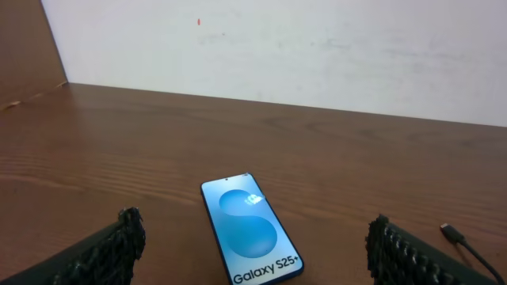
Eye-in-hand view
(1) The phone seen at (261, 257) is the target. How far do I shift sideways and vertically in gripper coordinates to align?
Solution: 7 millimeters right, then 145 millimeters down
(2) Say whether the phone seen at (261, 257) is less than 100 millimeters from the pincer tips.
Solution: no
